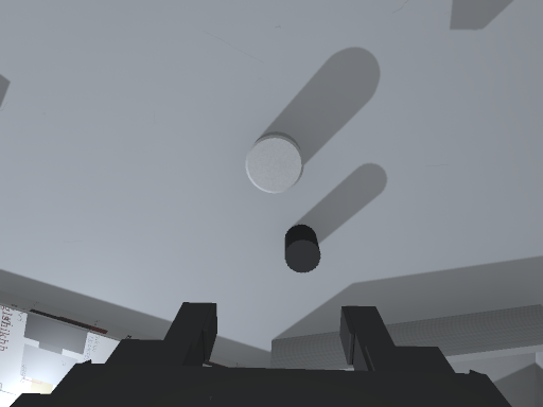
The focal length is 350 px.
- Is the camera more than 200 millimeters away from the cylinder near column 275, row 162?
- no
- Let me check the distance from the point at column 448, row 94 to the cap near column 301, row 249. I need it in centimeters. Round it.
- 10 centimeters
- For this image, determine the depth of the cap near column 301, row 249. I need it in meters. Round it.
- 0.17 meters
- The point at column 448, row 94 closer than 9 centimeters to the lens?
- no
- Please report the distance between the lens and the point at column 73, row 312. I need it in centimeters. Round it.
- 21 centimeters
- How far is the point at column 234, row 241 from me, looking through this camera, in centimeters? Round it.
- 19 centimeters
